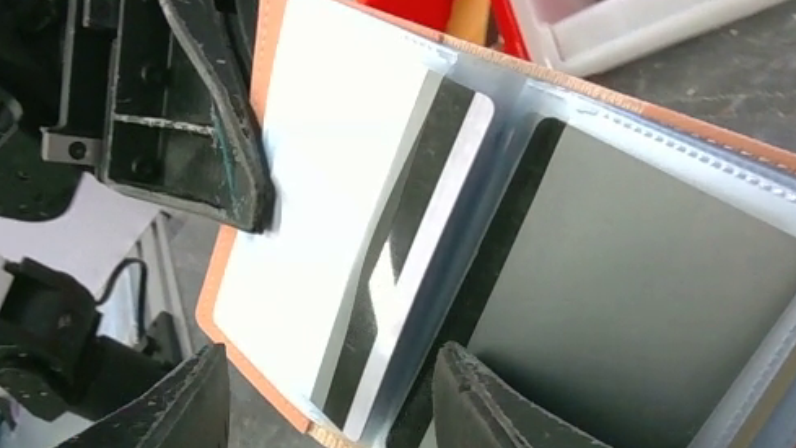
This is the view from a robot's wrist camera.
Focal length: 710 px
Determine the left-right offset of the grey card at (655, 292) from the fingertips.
right 0.053m
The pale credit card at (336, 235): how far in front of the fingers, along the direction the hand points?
0.028m
